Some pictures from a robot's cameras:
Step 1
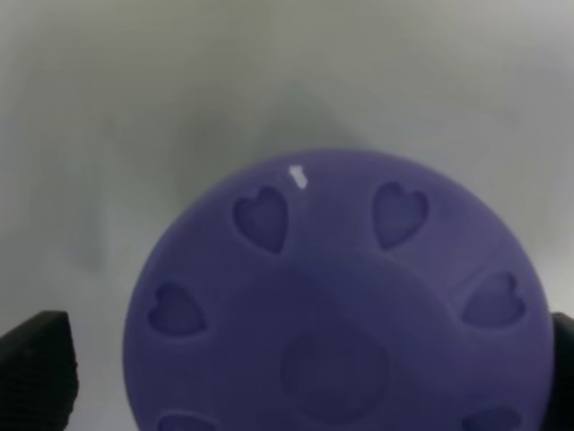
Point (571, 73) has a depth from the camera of 12 centimetres.
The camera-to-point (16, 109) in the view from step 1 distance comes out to 12 centimetres.
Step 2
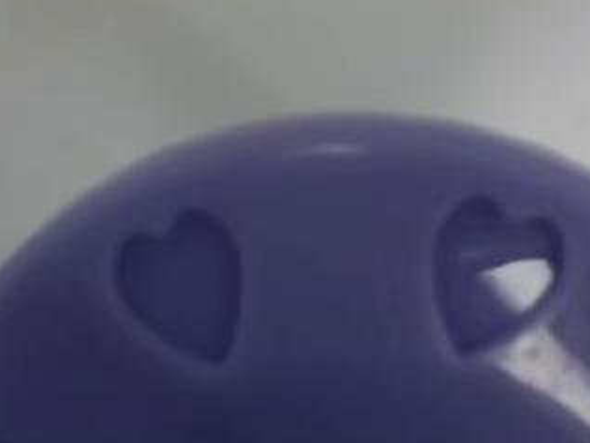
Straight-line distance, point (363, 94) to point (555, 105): 3 centimetres.
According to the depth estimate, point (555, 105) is 20 centimetres from the camera.
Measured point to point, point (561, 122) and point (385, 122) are 3 centimetres apart.
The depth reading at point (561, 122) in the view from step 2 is 20 centimetres.
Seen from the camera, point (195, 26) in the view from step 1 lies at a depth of 12 centimetres.
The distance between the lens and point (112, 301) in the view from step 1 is 13 centimetres.
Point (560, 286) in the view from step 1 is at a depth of 12 centimetres.
